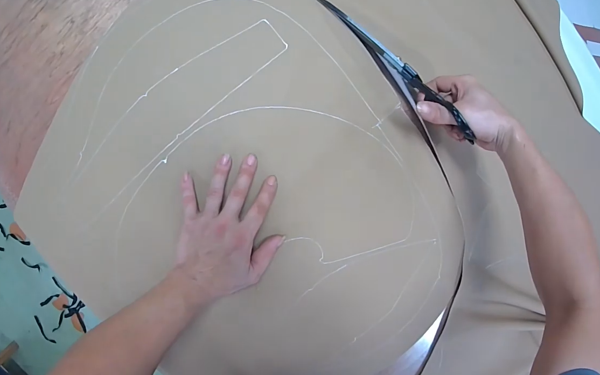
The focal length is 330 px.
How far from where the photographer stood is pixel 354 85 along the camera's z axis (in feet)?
1.432

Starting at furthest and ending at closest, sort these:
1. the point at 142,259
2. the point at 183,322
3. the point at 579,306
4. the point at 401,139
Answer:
the point at 401,139, the point at 142,259, the point at 183,322, the point at 579,306

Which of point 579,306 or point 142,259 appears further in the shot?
point 142,259

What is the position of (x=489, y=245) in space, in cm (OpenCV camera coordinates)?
(32.9, 10.1, 50.3)

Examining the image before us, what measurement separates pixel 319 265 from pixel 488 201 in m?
0.308

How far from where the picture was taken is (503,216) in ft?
1.632

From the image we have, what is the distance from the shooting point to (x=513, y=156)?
33.7 centimetres

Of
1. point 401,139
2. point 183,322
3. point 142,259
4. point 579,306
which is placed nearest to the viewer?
point 579,306

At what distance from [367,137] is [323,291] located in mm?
226

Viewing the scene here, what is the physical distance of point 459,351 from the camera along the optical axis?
510 millimetres

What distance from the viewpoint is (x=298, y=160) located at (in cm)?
43.2

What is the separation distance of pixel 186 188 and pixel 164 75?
0.149m

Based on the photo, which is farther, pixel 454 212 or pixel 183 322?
pixel 454 212

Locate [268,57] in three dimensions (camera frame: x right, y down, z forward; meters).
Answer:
(-0.042, -0.170, 0.411)

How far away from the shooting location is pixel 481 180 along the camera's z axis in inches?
19.35

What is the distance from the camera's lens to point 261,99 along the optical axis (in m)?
0.415

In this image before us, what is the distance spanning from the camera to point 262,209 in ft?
1.330

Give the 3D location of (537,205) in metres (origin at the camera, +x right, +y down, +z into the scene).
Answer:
(0.264, 0.020, 0.300)

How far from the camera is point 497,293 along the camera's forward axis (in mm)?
509

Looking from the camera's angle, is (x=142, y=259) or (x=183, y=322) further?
(x=142, y=259)

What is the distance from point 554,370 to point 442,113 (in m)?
0.312

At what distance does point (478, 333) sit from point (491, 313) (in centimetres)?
4.4

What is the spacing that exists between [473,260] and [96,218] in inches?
23.13
